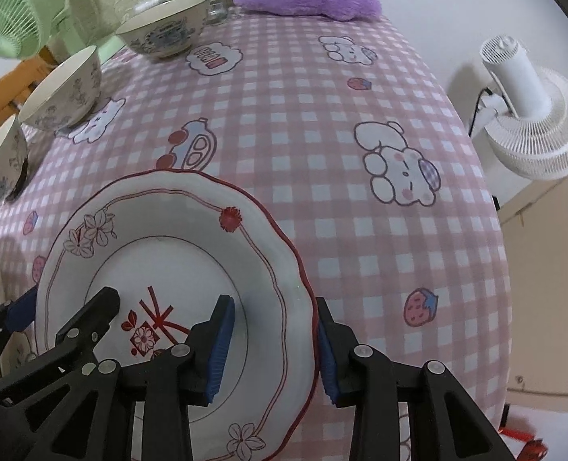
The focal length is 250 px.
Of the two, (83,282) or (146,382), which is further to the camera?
(83,282)

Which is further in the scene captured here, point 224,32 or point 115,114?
point 224,32

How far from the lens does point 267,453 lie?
7.1 cm

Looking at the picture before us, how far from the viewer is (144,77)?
22.5 cm

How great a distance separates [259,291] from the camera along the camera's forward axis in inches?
4.38

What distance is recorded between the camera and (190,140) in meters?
0.177

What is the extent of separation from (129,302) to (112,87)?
0.290 meters

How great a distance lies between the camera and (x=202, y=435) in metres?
0.089

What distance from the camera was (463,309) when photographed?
4.92 inches

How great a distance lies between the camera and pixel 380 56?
0.743ft

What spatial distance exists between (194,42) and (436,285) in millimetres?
384

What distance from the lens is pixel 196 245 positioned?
130 millimetres

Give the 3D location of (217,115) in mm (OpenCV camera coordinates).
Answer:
(-54, -97, 187)

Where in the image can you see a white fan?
(533, 110)

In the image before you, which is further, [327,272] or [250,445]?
[327,272]

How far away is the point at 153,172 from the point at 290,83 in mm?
152

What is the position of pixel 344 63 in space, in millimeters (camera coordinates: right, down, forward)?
(67, -178, 216)

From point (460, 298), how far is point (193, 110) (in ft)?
0.832
